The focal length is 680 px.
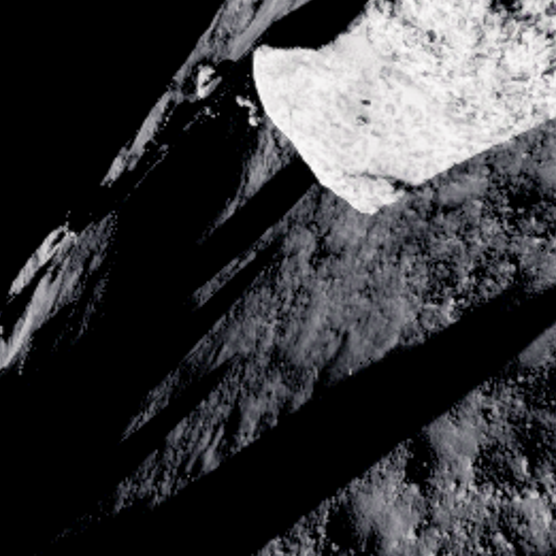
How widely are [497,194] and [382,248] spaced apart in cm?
193

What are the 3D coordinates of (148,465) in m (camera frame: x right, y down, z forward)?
(-2.14, 3.09, 10.95)

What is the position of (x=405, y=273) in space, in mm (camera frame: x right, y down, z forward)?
(1603, -7, 8660)

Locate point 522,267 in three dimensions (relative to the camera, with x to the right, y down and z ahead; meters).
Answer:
(2.43, -0.07, 6.82)

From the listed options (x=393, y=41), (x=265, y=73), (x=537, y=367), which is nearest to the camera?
(x=537, y=367)

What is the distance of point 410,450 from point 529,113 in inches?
177

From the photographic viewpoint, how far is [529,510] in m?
4.65

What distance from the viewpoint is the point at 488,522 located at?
4.86 meters

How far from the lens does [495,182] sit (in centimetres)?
846

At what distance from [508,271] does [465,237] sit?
4.02 ft

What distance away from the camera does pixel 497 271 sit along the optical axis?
23.3 feet

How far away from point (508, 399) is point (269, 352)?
515cm

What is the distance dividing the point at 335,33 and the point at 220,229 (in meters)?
9.27

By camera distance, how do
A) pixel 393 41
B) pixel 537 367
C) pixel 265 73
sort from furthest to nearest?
pixel 265 73 > pixel 393 41 > pixel 537 367

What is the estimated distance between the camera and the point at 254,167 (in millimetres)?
18997

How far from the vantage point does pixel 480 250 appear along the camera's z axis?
7.67m

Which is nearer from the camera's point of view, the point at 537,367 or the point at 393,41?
the point at 537,367

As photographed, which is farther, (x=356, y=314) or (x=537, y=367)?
(x=356, y=314)

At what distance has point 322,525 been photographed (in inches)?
253

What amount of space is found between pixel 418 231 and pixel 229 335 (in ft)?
14.4

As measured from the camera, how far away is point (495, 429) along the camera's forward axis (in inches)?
217

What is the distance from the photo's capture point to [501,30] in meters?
7.79
